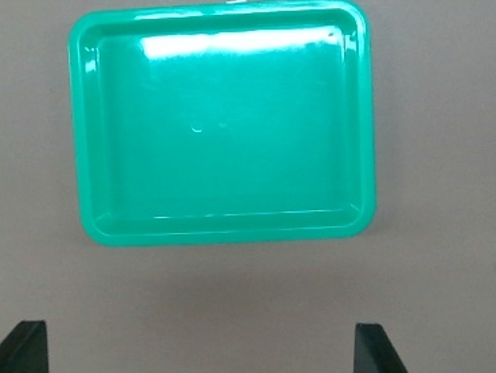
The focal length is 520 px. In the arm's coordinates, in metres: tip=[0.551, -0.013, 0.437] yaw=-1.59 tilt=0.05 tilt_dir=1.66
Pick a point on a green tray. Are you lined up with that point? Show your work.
Green tray: at (223, 124)
Where the gripper would land: (245, 155)
Offset right in the picture: about -0.026 m
Offset up in the picture: about 0.037 m
Picture right, in the arm's axes = (cos(yaw), sin(yaw)) = (cos(-1.59), sin(-1.59)) = (-0.019, -1.000)
Picture up, in the arm's axes = (-sin(yaw), cos(yaw)) = (1.000, -0.019)
Move = offset right * picture right + offset up * picture up = -0.026 * (-0.019, -1.000) + 0.037 * (1.000, -0.019) = (0.037, 0.025) m
Target = tip + move = (0.551, -0.013) + (0.037, 0.025) = (0.588, 0.012) m
Distance to move = sqrt(0.037^2 + 0.025^2) = 0.045 m
Lined up (within 0.02 m)? 0.045 >= 0.02, so no
